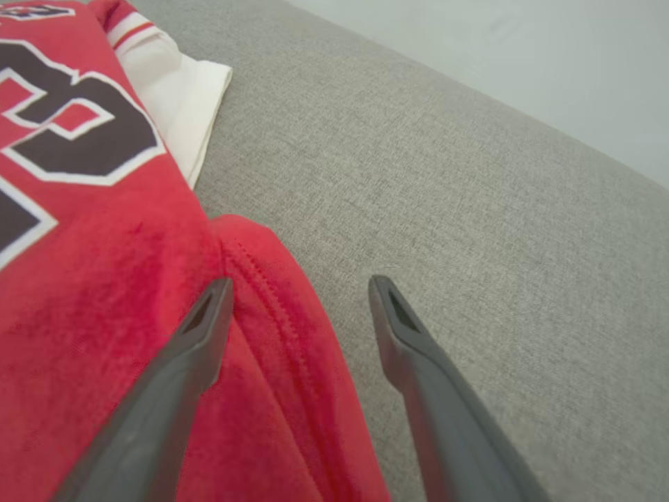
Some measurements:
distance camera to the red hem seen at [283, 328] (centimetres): 10.2
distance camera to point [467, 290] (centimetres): 13.4
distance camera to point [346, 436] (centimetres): 8.9
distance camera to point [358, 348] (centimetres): 11.3
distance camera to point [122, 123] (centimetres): 10.7
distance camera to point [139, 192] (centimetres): 9.5
